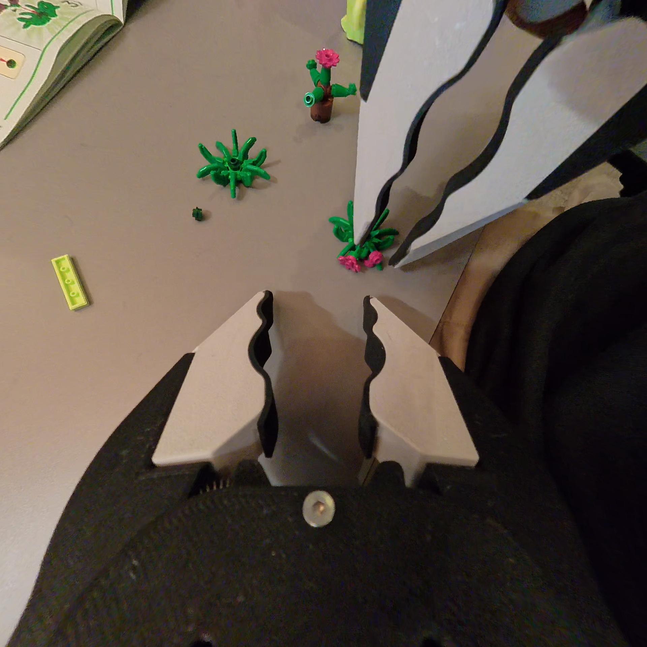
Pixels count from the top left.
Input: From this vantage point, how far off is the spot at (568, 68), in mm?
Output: 71 millimetres.
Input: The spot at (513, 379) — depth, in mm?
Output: 154 millimetres.
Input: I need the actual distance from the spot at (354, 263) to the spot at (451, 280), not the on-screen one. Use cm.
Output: 7 centimetres.
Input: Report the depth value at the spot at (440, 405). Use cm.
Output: 7 centimetres.
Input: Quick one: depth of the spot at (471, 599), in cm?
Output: 4 centimetres.
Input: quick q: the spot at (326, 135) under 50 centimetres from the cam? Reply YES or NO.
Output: YES.
